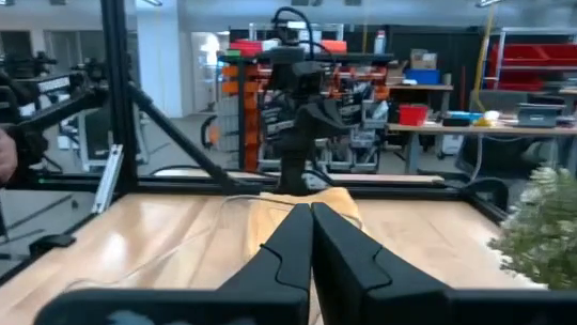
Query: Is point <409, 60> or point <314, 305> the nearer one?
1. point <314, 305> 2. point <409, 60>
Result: 1.
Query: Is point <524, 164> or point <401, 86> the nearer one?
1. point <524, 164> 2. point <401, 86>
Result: 1.
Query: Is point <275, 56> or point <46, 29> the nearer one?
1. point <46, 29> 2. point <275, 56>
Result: 2.
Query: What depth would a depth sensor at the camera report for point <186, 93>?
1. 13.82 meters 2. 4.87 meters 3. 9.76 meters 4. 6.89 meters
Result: 2.
